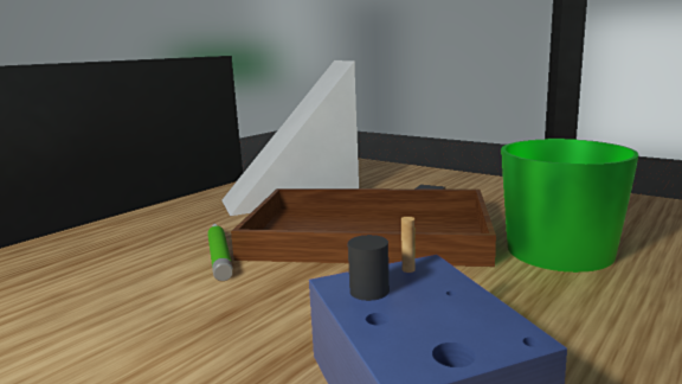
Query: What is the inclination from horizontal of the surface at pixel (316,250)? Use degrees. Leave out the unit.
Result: 90
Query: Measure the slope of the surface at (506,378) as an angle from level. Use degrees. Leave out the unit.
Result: 90
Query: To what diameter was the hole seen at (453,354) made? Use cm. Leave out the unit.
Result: 1.7
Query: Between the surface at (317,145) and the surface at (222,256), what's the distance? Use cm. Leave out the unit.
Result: 20.0
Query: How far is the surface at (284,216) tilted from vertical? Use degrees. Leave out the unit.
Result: 89
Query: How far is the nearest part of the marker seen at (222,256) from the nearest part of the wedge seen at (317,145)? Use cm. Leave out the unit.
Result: 4.7
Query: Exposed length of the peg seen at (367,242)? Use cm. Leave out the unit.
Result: 2.7
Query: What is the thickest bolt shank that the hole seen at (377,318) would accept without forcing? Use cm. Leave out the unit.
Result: 1.1
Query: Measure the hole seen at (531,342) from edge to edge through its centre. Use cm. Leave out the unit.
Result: 0.7
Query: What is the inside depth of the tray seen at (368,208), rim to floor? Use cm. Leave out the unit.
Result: 2.1
